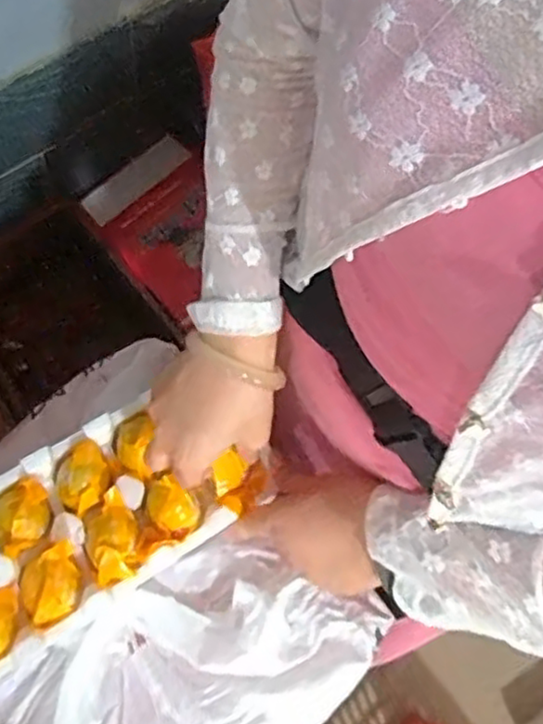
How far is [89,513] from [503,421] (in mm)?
360

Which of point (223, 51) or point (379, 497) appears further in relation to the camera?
point (379, 497)

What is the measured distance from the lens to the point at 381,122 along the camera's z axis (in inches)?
10.20

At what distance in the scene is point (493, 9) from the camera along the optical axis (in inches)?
8.27

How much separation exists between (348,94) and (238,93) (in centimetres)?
13.8

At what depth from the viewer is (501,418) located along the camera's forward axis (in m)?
0.288

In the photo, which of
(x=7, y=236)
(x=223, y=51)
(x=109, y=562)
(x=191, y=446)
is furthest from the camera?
(x=7, y=236)

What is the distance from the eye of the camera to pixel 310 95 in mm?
404

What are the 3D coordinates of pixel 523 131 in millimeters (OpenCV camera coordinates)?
(84, -80, 225)

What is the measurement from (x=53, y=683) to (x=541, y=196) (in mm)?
513

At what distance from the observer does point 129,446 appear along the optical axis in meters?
0.546

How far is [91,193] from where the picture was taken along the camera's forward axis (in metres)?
1.212

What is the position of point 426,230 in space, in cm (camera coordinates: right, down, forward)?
(5.9, -5.4, 26.5)

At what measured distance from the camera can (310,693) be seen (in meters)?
0.568

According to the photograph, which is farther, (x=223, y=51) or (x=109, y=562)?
(x=109, y=562)

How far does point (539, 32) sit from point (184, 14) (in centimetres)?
94.8

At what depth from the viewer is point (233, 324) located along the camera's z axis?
434mm

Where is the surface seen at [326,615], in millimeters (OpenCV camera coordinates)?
(32, 180, 576)

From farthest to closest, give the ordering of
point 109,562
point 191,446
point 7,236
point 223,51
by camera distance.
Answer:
point 7,236, point 109,562, point 191,446, point 223,51

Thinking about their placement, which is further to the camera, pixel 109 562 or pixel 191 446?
pixel 109 562

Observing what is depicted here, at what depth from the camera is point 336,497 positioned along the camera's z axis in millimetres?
495

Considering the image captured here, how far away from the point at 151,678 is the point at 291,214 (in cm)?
37.2

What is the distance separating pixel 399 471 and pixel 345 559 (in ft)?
0.240
